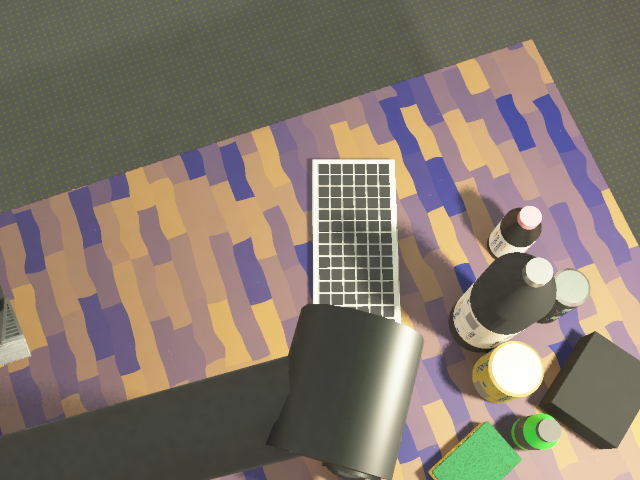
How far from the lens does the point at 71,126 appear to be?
2061 mm

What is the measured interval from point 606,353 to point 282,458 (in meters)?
0.737

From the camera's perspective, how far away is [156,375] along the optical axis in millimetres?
1075

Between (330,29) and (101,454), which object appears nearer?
(101,454)

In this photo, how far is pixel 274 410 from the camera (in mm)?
411

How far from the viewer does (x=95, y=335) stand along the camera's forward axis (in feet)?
3.581

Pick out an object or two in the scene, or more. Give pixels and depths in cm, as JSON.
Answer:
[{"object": "sponge", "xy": [477, 457], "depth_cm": 101.0}]

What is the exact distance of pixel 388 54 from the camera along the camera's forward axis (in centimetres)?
214.1

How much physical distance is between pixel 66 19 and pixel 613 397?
6.035 feet

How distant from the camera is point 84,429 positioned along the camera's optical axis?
1.438 ft

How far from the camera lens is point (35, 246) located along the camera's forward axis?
44.51 inches

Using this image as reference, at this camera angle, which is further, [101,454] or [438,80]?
[438,80]

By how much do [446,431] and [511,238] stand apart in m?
0.291

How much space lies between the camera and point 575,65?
213.8cm

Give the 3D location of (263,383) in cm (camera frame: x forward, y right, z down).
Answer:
(41.9, -3.2, 8.2)

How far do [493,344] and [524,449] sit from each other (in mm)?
165

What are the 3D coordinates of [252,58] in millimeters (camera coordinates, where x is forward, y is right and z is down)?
(2131, -195, -525)

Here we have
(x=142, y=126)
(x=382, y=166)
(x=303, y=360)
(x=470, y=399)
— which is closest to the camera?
(x=303, y=360)
